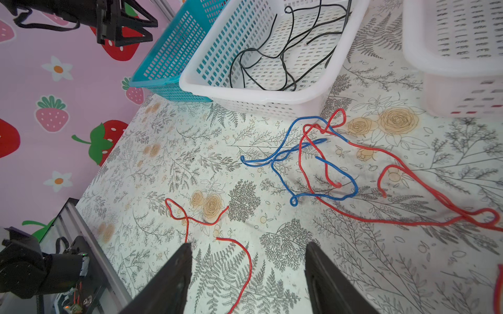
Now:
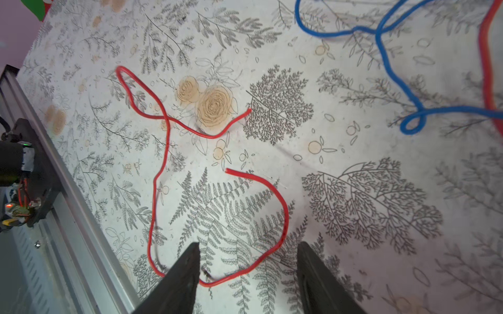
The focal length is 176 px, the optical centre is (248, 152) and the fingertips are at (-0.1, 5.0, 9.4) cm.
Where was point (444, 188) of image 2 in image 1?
[318, 228]
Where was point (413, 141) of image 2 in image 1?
[302, 208]
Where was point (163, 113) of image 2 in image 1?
[183, 215]
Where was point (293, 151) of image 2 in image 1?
[253, 224]
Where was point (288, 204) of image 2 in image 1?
[254, 255]
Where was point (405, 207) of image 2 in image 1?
[305, 242]
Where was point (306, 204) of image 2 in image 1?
[263, 253]
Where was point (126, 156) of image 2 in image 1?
[158, 248]
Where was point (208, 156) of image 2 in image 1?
[210, 236]
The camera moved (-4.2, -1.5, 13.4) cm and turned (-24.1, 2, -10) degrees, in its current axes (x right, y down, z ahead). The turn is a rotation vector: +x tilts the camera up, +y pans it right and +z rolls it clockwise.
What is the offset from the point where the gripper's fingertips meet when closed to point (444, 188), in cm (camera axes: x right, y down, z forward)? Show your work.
In image 1: (318, 228)
Lens distortion: small
With the camera's turn undone = (318, 228) rotated by (24.1, -2, 10) degrees = (298, 159)
Disparity in x = 298 - 444 = -146 px
Pixels from centre = 298 - 248 = 50 px
Depth = (focal length * move right - pixels from centre * move ahead) / disparity = (176 * (-4.2) - 50 * 13.4) / (-146) = (-739.2 - 670) / (-146) = -1409.2 / (-146) = 9.7 cm
Right of the camera ≈ 10.8 cm
Down from the camera ≈ 1.8 cm
From the fingertips = (right, down, depth) - fingertips = (10.8, 1.8, 9.7) - (-0.1, 5.0, 9.4) = (10.9, -3.2, 0.3) cm
Between the fingers? no
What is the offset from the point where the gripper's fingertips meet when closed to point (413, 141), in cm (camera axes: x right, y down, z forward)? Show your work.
In image 1: (302, 208)
Lens distortion: small
With the camera's turn undone = (302, 208) rotated by (24.1, -2, 10) degrees = (289, 140)
Disparity in x = 289 - 413 = -124 px
Pixels from centre = 289 - 248 = 41 px
Depth = (focal length * move right - pixels from centre * move ahead) / disparity = (176 * (-4.2) - 41 * 13.4) / (-124) = (-739.2 - 549.4) / (-124) = -1288.6 / (-124) = 10.4 cm
Right of the camera = (x - centre x) * depth / focal length = (413 - 248) * 10.4 / 176 = 9.8 cm
Down from the camera = (y - centre y) * depth / focal length = (141 - 152) * 10.4 / 176 = -0.7 cm
From the fingertips = (right, down, depth) - fingertips = (9.8, -0.7, 10.4) - (-0.1, 5.0, 9.4) = (9.9, -5.7, 1.0) cm
Between the fingers? no
